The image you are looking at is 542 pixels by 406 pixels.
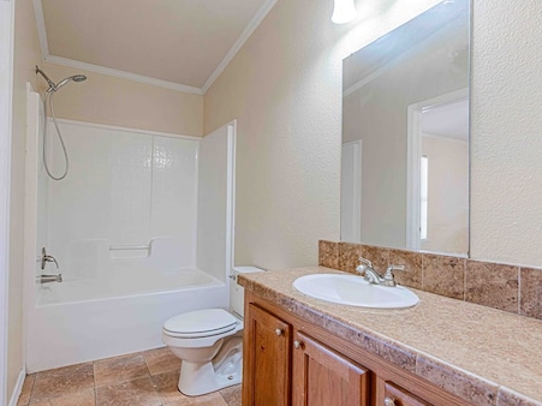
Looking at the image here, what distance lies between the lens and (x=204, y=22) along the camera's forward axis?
2.35m

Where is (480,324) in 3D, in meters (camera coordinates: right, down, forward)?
(0.57, 0.33, 0.88)

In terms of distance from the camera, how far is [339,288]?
138cm

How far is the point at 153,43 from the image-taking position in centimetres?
253

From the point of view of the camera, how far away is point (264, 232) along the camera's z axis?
2262 millimetres

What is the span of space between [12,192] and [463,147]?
1.99 metres

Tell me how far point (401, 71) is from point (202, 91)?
244 cm

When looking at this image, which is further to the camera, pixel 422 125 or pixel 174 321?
pixel 174 321

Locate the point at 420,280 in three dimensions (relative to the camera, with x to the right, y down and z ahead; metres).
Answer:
(0.58, 0.31, 1.25)

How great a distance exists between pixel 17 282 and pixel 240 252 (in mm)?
1511

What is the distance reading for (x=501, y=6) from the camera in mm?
1070

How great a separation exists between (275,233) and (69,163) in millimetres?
2088

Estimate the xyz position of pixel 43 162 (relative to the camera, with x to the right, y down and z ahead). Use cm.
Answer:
(-193, -34, 244)

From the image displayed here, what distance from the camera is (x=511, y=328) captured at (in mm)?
868

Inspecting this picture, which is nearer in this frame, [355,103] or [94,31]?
[355,103]

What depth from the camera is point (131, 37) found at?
2435 mm

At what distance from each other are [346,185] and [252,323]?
0.83 m

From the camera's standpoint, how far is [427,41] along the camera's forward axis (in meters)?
1.29

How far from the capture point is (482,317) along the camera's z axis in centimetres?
94

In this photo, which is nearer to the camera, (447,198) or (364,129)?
(447,198)

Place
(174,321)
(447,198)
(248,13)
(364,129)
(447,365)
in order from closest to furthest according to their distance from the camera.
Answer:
(447,365), (447,198), (364,129), (174,321), (248,13)

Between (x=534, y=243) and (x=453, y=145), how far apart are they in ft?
1.34

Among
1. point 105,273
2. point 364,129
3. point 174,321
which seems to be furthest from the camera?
point 105,273
